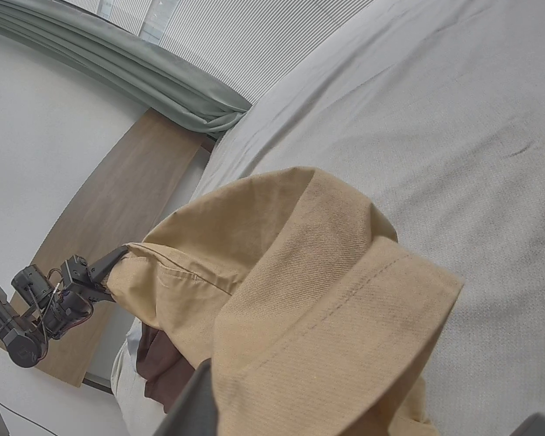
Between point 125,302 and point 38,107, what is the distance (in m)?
1.358

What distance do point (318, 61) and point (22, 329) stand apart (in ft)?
3.566

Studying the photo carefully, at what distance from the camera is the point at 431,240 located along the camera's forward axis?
7.13 inches

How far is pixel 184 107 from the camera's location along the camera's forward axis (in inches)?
45.21

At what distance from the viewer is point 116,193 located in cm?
87.9

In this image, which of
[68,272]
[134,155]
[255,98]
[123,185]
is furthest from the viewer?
[255,98]

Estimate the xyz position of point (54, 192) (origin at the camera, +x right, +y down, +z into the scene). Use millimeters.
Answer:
(-946, -143, 714)

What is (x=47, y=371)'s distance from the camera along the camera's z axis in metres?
0.437

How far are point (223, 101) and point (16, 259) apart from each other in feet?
4.163

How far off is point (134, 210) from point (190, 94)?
2.312ft

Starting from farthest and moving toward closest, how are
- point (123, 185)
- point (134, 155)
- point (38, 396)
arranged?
point (134, 155)
point (123, 185)
point (38, 396)

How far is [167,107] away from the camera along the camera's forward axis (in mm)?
1129

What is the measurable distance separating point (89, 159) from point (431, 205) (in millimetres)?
1265

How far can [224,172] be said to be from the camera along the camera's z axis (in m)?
0.832

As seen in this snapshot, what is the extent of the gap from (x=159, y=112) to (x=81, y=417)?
1.601 metres

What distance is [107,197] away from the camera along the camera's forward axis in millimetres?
845

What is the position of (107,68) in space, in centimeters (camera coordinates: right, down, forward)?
(-85.3, -87.0, 92.0)

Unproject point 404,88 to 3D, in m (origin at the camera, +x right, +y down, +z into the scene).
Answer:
(0.205, -0.193, 0.304)

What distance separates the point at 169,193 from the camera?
41.59 inches

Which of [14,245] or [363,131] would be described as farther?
[14,245]

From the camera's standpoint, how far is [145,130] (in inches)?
42.94

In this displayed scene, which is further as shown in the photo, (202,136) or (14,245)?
(202,136)

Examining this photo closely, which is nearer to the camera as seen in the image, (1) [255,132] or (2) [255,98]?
(1) [255,132]
